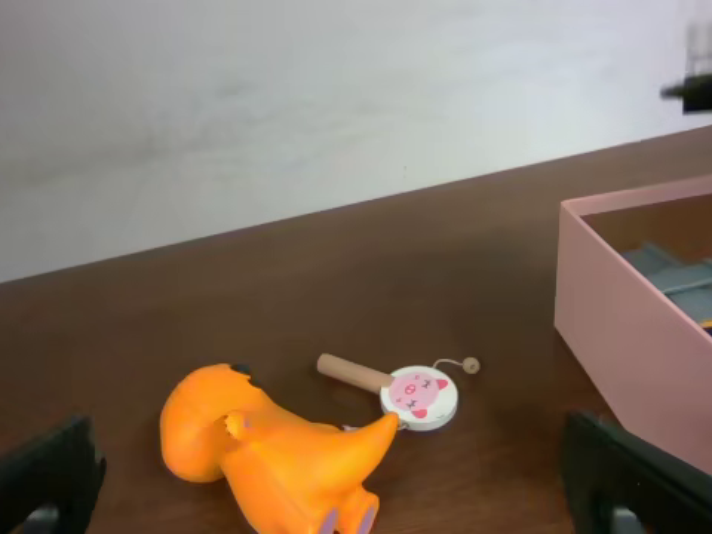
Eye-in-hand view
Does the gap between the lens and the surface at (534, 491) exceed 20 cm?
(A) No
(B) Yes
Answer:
B
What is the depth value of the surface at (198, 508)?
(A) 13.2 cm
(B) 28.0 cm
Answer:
B
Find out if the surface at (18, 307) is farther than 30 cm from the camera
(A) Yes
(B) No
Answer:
A
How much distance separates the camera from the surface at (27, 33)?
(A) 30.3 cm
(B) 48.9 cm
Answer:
B
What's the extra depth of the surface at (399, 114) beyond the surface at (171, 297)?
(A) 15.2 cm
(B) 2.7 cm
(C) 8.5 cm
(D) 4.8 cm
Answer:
C
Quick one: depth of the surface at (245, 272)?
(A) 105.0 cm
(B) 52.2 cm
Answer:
B
